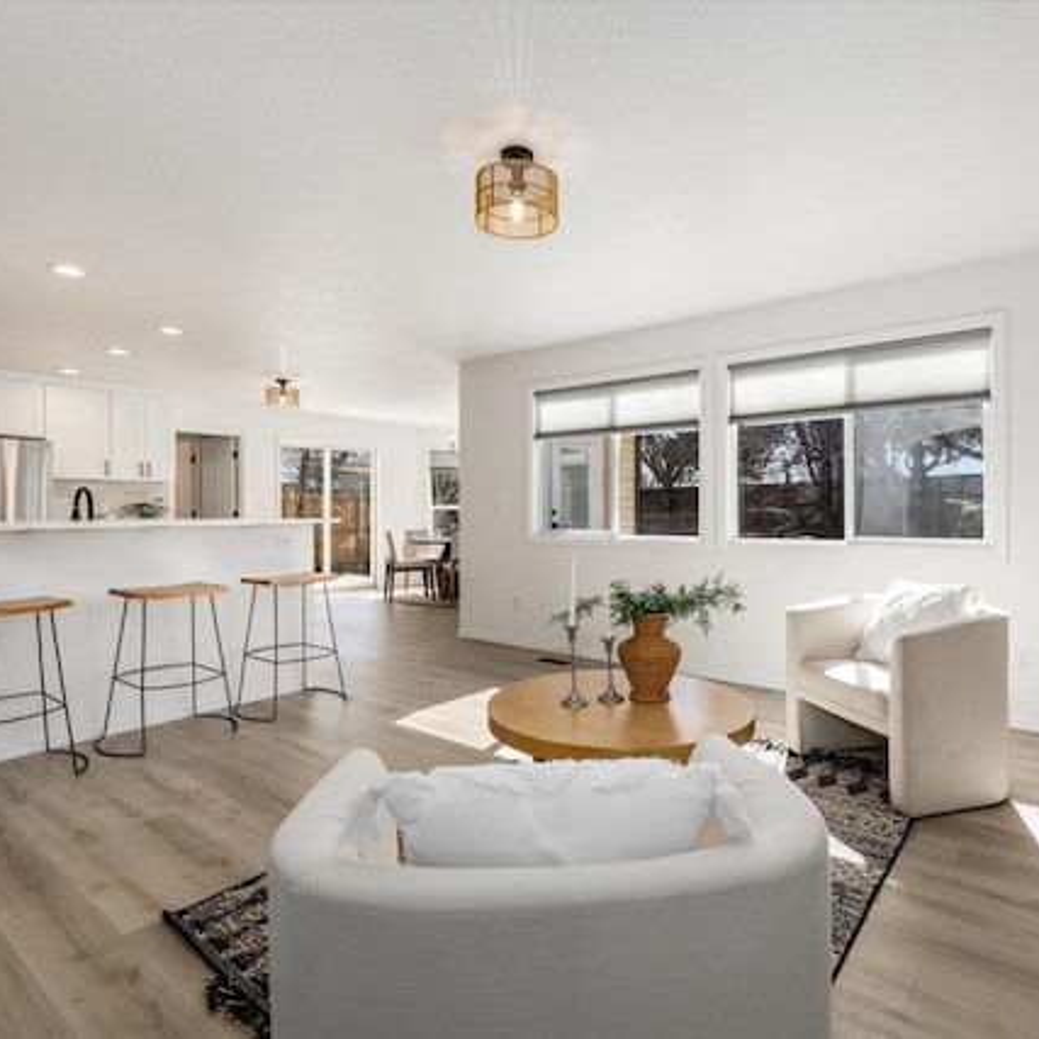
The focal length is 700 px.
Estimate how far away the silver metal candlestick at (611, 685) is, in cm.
243.2
